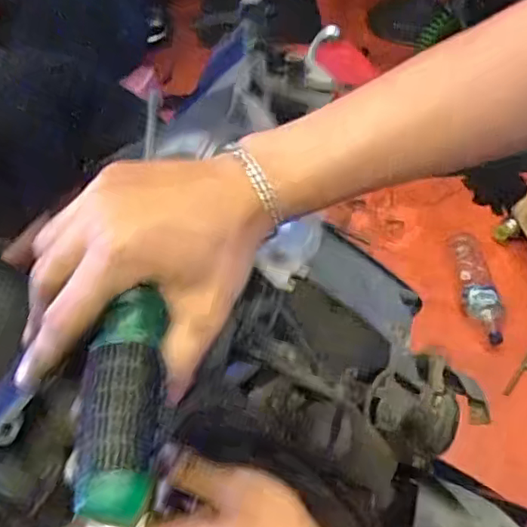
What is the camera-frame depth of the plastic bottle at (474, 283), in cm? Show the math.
Opposite edges: (453, 236), (499, 345)
True size across the line of sight ≈ 30.8 cm
Apparent size = √((499 - 453)² + (345 - 236)²) = 118 px
Focal length ≈ 600 px
Distance from the camera = focal length × true size / apparent size = 600 × 30.8 / 118 = 156.6 cm
